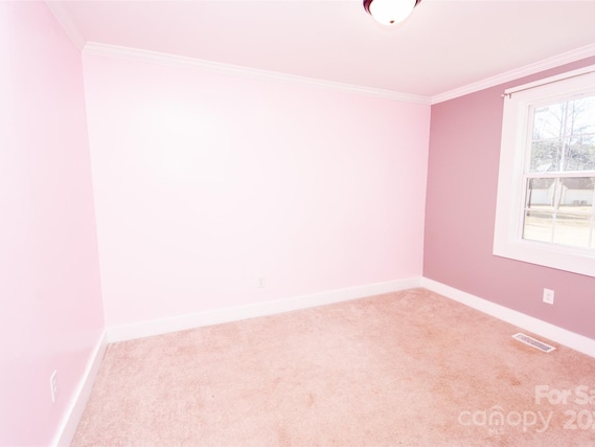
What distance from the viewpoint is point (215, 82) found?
2.72m

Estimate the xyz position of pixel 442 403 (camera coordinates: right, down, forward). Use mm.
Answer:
(897, 1106, 1831)

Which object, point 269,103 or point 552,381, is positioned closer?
point 552,381

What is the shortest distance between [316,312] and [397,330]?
2.78ft

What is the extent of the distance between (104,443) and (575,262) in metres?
3.46

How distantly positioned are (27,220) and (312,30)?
1.97m

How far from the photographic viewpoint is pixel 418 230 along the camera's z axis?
3843 mm

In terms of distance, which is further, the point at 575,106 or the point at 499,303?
the point at 499,303

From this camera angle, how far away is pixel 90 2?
1.82 m

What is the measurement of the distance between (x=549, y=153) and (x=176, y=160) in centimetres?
331

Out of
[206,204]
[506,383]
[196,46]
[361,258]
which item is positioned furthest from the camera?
[361,258]

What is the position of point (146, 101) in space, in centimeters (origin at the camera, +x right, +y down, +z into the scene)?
(-123, -100, 253)

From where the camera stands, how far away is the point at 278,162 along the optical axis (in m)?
3.03

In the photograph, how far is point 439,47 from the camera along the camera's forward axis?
2.29 m

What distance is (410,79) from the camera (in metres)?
2.98

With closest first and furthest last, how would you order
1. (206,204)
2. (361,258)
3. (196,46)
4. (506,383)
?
(506,383) → (196,46) → (206,204) → (361,258)

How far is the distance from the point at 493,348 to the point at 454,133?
2265mm

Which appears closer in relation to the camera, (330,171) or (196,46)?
(196,46)

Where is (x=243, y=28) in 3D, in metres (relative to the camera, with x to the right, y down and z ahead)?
(-0.37, -1.33, 2.08)

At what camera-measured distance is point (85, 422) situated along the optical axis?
1.75 metres

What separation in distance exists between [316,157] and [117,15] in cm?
192

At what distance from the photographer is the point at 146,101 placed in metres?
2.53

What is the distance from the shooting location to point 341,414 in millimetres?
1772
